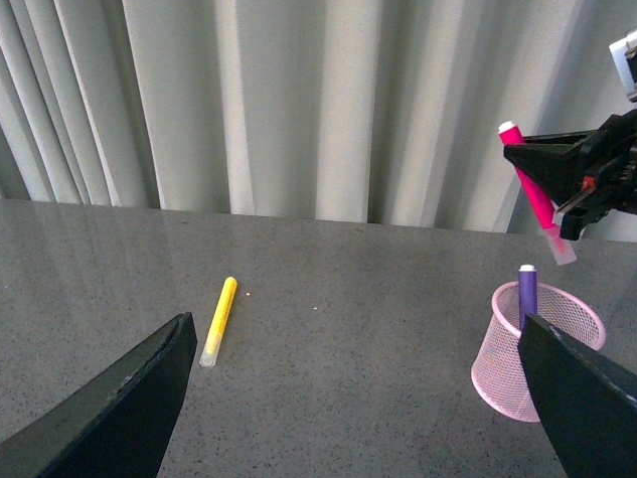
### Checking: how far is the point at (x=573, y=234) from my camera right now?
29.0 cm.

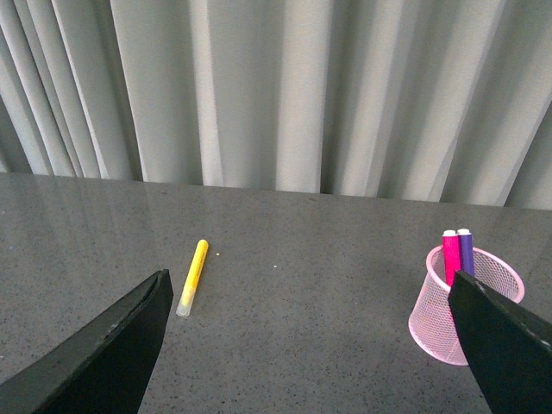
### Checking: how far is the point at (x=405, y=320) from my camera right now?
41.3 cm.

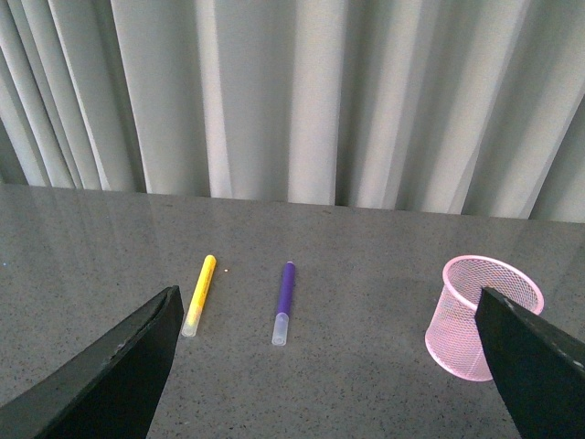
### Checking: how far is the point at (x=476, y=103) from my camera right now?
56.2 cm.

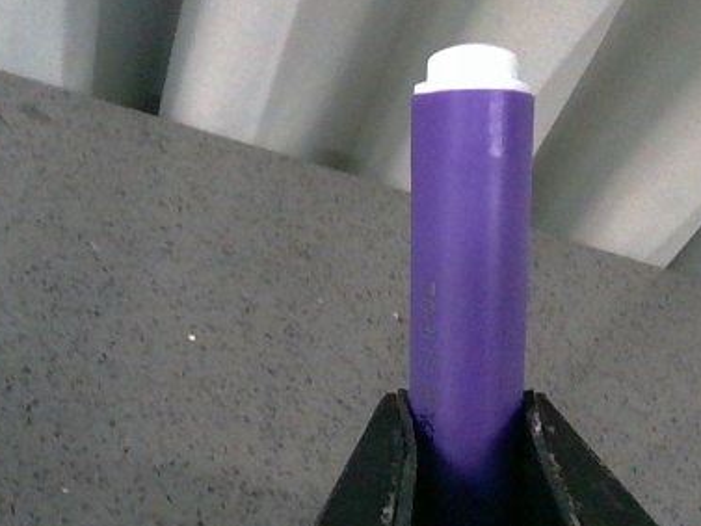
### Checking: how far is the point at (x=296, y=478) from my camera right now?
26.4 cm.

